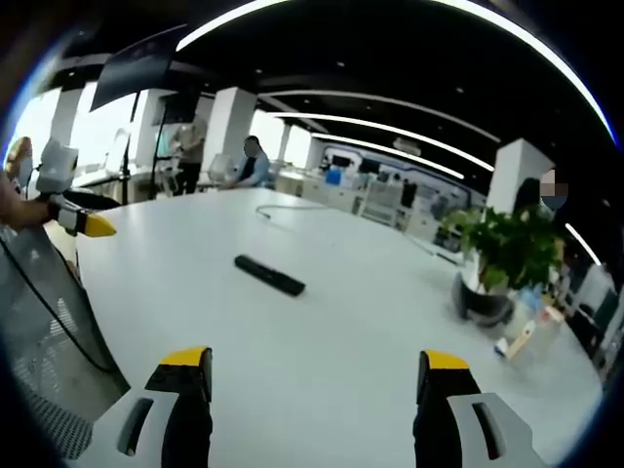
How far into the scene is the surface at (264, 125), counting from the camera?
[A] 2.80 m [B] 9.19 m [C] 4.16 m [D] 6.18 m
C
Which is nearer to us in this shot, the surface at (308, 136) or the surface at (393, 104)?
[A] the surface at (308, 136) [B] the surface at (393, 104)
B
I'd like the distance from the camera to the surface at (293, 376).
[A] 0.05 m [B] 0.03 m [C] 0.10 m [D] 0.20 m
D
